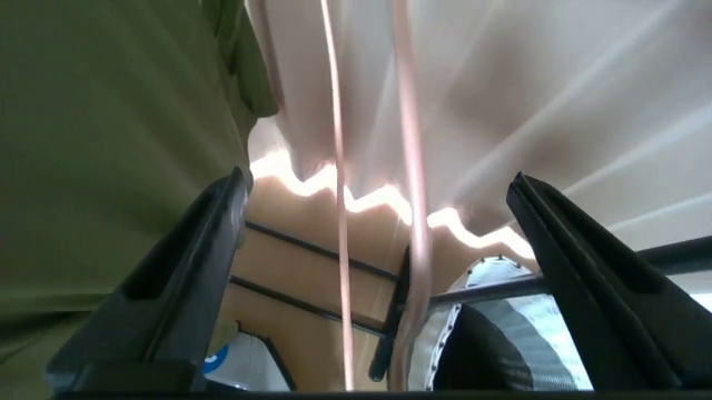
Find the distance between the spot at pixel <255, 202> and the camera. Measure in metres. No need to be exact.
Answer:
0.98 m
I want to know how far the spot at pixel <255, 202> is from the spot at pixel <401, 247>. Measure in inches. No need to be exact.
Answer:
16 in
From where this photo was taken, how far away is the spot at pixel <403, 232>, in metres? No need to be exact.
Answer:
1.03 m
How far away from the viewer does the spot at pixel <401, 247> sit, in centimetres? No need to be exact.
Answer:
102 cm
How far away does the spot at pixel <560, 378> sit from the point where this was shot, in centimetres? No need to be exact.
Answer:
71 cm
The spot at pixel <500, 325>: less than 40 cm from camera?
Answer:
No
